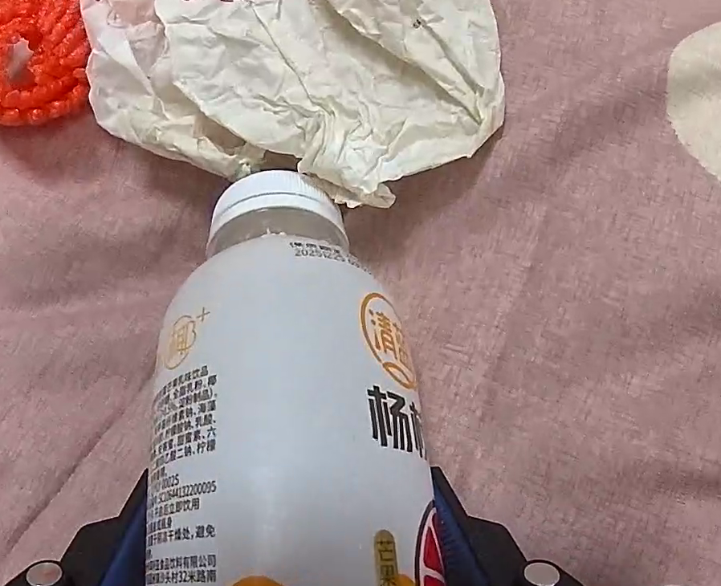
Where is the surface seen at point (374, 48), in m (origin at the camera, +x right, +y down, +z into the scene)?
(0.006, -0.070, 0.130)

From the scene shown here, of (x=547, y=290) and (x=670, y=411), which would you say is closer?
(x=670, y=411)

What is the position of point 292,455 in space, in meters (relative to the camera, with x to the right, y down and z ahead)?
(-0.011, 0.027, 0.077)

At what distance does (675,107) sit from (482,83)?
5.6cm

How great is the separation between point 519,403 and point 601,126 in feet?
0.255

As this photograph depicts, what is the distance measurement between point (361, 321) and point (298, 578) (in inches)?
2.05

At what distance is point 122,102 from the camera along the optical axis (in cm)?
12.7

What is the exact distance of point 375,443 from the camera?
0.085 metres

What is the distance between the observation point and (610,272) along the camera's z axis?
11.1cm

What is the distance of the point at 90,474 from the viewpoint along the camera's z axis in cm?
11.9

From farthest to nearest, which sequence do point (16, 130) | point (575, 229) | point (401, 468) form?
point (16, 130) → point (575, 229) → point (401, 468)

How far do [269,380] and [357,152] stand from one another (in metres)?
0.069

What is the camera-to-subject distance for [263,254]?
0.341ft

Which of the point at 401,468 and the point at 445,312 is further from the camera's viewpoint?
the point at 445,312

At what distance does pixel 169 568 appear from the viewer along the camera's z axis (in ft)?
0.232

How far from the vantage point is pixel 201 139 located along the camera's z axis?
0.129 m

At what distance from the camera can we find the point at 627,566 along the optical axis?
0.084m

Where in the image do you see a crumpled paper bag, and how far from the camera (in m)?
(294, 14), 0.127 m
